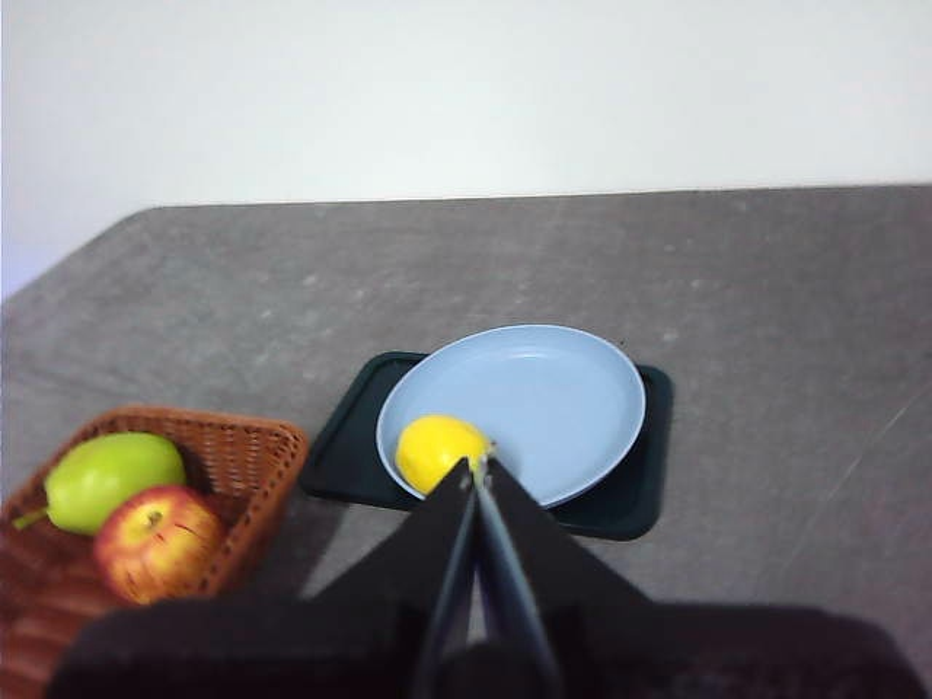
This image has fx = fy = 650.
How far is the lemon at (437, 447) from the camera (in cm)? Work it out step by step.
True size ≈ 5.8 cm
Edge pixels: (399, 469), (475, 426)
Size in pixels = √((475 - 399)² + (469 - 426)²) = 87 px
Distance = focal length × true size / size in pixels = 650 × 5.8 / 87 = 43.3 cm
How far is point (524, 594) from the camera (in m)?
0.082
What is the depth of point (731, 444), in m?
0.461
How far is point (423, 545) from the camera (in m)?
0.092
